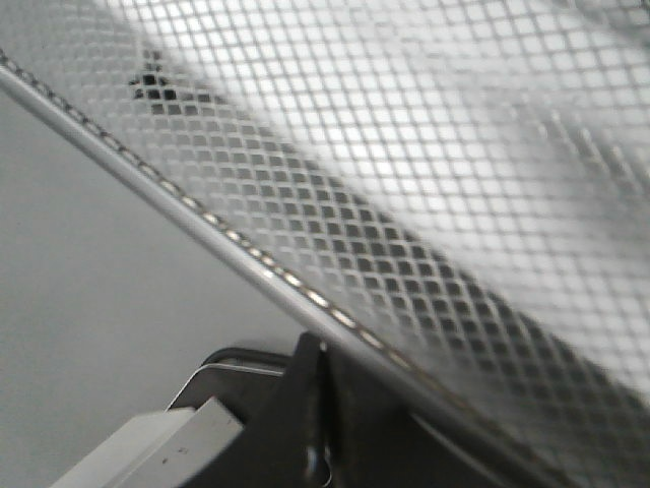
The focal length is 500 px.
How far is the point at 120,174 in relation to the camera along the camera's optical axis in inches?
6.28

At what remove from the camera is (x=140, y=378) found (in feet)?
3.07

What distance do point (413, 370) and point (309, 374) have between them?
2.20 inches

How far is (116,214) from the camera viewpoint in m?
0.97

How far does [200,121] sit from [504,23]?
122mm

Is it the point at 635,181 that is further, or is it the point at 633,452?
the point at 635,181

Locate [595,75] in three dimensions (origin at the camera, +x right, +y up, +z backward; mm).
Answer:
(96, 55, -177)

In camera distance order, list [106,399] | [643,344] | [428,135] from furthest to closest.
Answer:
[106,399] > [428,135] > [643,344]

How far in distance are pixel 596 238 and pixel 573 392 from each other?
5.3 centimetres

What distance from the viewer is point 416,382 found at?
13.4 centimetres

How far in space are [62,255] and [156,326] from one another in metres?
0.23

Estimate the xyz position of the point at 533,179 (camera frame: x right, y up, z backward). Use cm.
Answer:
(7.5, 1.9, -17.8)

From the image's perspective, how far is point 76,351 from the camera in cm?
95.7

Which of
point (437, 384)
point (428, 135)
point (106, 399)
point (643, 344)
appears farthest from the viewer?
point (106, 399)

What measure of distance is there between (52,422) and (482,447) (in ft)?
3.40

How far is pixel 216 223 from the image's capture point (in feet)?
0.50

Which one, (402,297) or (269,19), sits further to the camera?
(269,19)

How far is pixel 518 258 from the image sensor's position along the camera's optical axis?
0.18 meters

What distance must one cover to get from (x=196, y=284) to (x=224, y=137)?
2.554ft

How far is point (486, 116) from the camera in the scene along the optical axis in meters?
0.18

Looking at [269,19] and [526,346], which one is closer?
[526,346]

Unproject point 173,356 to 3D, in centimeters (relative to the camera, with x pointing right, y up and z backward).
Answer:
(-27.6, -23.0, -93.3)

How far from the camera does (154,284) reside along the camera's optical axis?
94.9 cm
